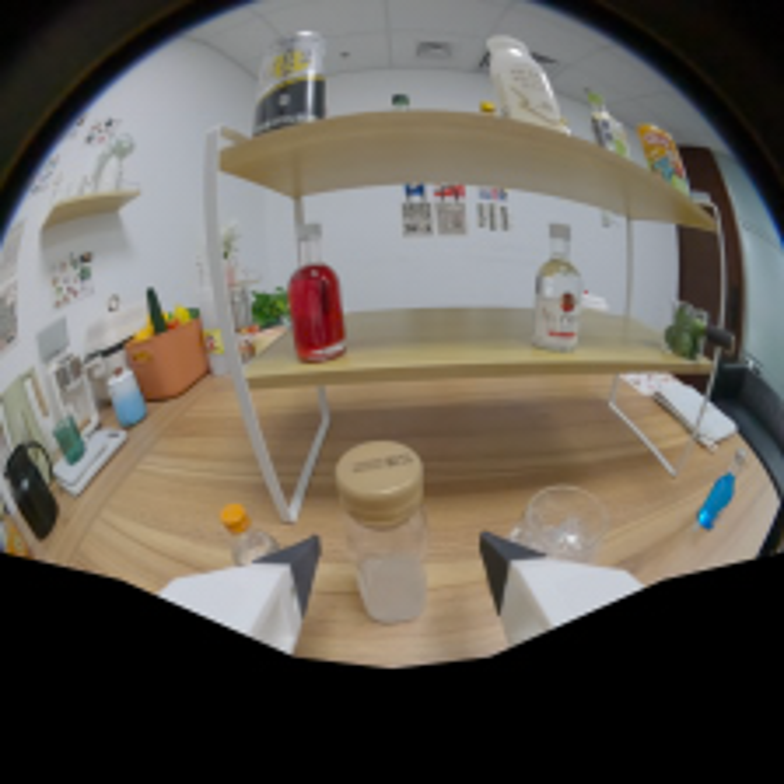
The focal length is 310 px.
Prompt: How broad is the tan cap at [379, 484]? Reply in plain English.
Response: The estimated width of the tan cap at [379, 484] is 4 cm.

Prompt: what's the real distance the green plant at [267, 309] to the tan cap at [379, 484]
Reply in plain English.
Response: The Euclidean distance from the green plant at [267, 309] to the tan cap at [379, 484] measures 138 cm.

